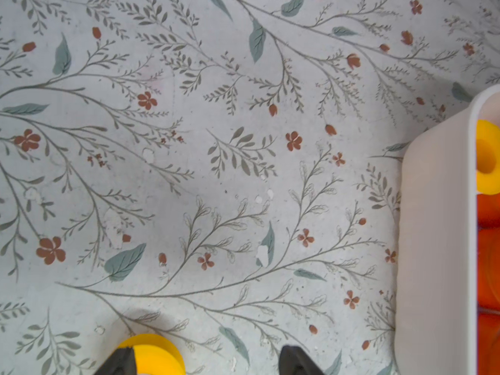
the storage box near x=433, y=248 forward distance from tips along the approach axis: 0.090 m
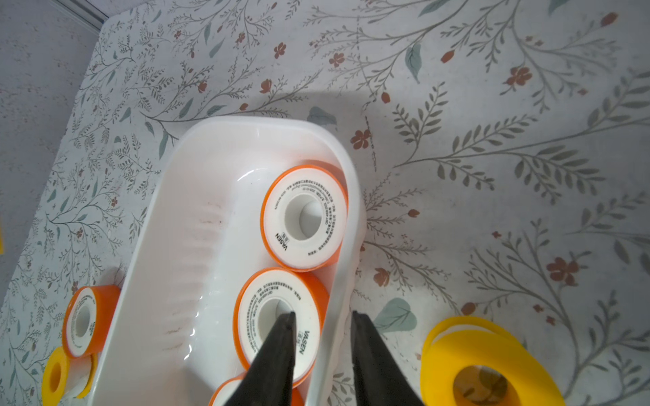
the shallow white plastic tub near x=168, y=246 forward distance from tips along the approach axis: 0.088 m
